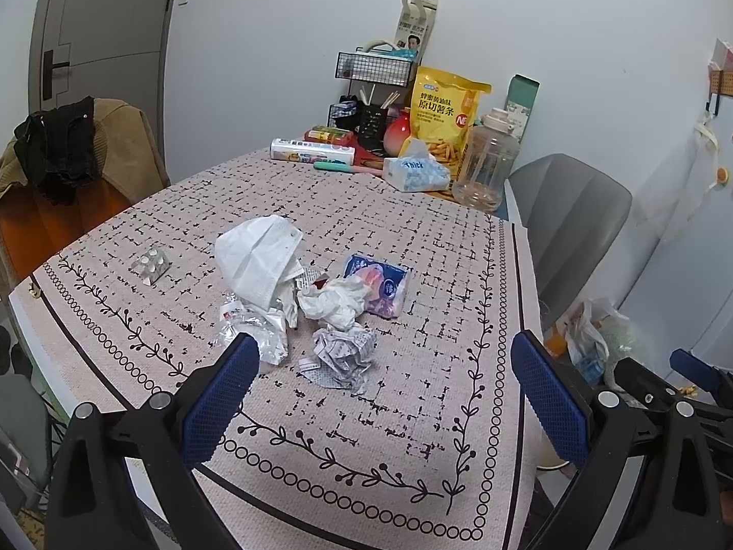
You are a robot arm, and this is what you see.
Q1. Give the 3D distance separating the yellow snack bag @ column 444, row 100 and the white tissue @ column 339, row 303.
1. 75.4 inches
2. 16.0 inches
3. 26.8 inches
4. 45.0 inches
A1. 3.

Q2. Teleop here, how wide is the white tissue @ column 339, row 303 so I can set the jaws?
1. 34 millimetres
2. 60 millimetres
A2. 2.

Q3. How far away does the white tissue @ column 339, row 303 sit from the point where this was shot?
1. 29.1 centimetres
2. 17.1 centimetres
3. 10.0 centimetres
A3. 1.

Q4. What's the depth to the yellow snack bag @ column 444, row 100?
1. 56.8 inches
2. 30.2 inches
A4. 2.

